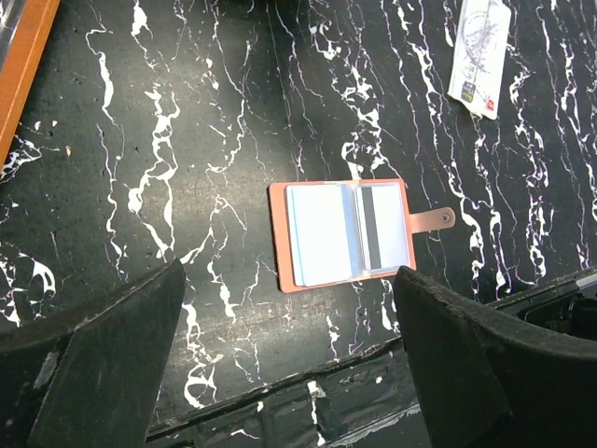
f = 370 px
What's the distance from my viewpoint to point 96,73? Round it.
Answer:
31 cm.
Tell me how far into the scene point 398,15 sits, measured from the camera. Round it.
Answer:
44 cm.
the camera and point 209,70 less than 60 cm apart? Reply YES or NO.
Answer:
YES.
camera to point 96,198 longer than camera to point 309,392? Reply YES or NO.
Answer:
NO.
depth of point 123,263
Round it.
Answer:
30 cm.
How far is point 201,380 away from point 398,15? Round it.
Answer:
45 cm.
